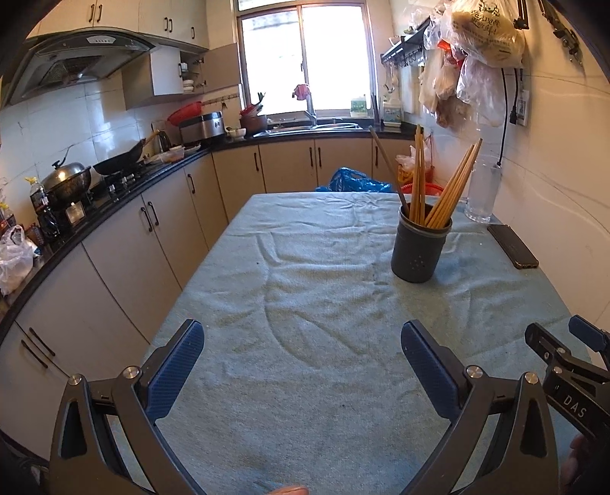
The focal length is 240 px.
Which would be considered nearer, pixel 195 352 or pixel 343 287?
pixel 195 352

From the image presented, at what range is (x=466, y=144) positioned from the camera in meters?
0.747

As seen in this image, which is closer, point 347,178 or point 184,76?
point 347,178

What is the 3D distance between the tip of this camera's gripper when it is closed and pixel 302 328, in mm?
165

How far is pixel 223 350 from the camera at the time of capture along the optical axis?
26.0cm

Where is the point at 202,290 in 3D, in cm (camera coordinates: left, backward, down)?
(16.1, -35.0, 5.9)

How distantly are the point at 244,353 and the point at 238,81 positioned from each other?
84.05 inches

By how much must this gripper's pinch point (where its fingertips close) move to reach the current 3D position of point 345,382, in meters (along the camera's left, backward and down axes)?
(-0.045, -0.090, 0.102)

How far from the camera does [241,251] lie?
1.423 ft

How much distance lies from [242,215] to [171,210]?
0.777 m

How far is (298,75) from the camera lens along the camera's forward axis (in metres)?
1.597

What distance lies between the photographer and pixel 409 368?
0.222 m

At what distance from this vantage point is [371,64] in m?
1.416

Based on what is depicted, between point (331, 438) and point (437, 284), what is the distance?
27.0 cm

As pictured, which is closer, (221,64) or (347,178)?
(347,178)

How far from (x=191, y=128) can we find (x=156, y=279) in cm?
105.7

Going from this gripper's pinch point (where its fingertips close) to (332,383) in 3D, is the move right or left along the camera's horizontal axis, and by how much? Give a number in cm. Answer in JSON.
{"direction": "right", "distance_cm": 3.1}

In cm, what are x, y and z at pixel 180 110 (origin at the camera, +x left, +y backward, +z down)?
(99.8, -145.1, -116.8)

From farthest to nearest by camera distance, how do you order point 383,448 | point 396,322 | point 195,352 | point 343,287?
point 343,287
point 396,322
point 383,448
point 195,352

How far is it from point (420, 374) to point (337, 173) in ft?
3.331

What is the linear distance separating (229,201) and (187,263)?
0.629 metres

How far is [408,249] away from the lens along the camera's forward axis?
31.0 cm

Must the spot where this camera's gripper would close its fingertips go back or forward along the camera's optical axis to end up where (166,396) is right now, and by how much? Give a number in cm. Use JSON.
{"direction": "back", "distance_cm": 6.4}

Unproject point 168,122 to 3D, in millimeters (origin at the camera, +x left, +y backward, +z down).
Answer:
(1162, -1539, -1136)

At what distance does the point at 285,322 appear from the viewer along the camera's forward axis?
29.3cm

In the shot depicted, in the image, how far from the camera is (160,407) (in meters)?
0.060

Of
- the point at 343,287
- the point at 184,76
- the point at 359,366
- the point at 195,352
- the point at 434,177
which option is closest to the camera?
the point at 195,352
